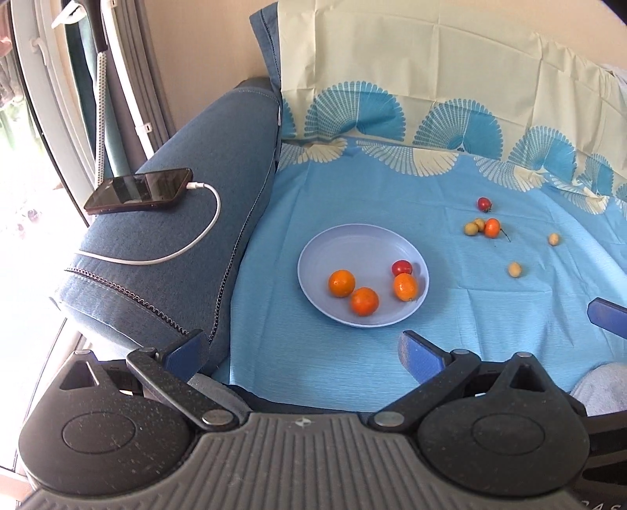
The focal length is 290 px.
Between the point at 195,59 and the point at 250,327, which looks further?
the point at 195,59

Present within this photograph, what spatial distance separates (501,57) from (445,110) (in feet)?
0.785

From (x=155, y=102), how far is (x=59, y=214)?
55.9 centimetres

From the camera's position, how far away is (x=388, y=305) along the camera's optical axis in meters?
0.397

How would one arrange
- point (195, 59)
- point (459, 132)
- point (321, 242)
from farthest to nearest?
1. point (195, 59)
2. point (459, 132)
3. point (321, 242)

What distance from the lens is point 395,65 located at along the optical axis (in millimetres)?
560

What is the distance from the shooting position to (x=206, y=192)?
0.359 m

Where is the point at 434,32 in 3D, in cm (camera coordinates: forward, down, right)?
(48.9, -55.6, 31.0)

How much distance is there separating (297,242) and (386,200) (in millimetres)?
214

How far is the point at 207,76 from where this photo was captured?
799mm

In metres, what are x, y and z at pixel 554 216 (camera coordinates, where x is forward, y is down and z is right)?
(0.511, -0.113, 0.606)

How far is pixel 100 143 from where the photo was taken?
0.555 metres

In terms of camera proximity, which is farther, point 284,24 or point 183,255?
point 284,24

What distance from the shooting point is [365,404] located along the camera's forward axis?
31.5 cm

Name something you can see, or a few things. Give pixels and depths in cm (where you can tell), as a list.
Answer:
- blue sheet [352,372]: 34.2 cm
- white cable [188,246]
- dark phone [137,190]: 33.1 cm

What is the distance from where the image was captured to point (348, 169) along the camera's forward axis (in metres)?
0.639

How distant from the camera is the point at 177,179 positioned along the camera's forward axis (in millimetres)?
342

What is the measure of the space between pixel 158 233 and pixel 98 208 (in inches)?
4.54
